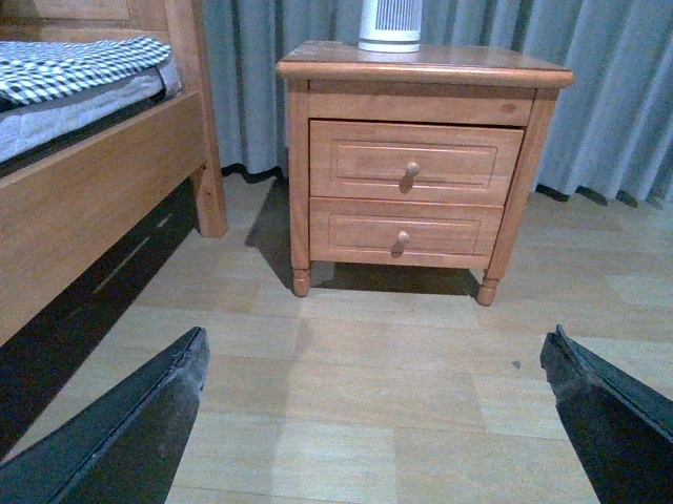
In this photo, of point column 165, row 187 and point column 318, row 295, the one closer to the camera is point column 165, row 187.
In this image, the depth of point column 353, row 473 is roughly 58.1 centimetres.
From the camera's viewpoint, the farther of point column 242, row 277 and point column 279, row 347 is point column 242, row 277.
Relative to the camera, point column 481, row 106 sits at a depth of 68.2 centimetres.
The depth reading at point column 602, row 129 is 119.2 centimetres.
